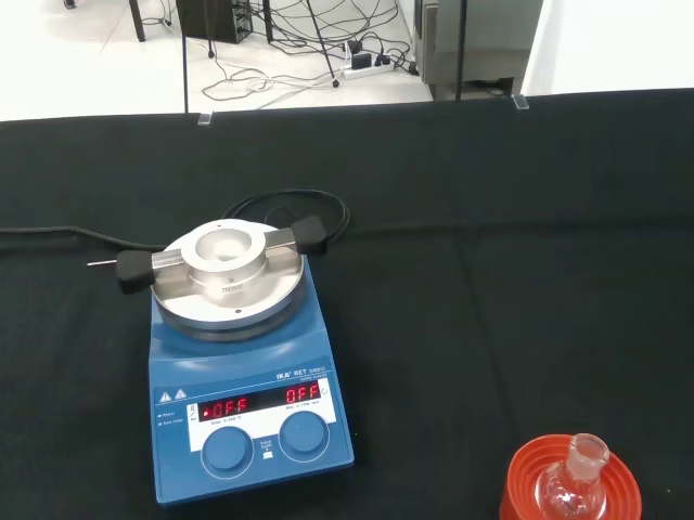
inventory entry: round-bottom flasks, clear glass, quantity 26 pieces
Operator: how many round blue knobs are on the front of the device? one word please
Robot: two
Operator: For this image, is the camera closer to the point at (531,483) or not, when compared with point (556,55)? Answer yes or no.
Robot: Yes
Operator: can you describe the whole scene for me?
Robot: a lab hotplate stirrer with a blue body and a silver metal block on top stands on a black cloth, its red displays lit up. at the lower right, a clear glass flask rests in a red-orange round holder. past the far edge of the cloth there's a pale floor with a tangle of cables and a power strip.
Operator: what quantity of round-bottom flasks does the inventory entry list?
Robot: the entry lists 26 pieces.
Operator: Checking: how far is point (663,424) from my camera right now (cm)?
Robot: 59.0 cm
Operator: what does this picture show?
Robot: a blue ika hotplate stirrer with a metal heating block on it sits on a black-covered table, with a glass flask in a red-orange holder near the bottom right corner.
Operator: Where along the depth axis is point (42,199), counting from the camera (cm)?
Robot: 87.7 cm
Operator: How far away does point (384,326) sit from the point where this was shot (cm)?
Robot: 68.7 cm
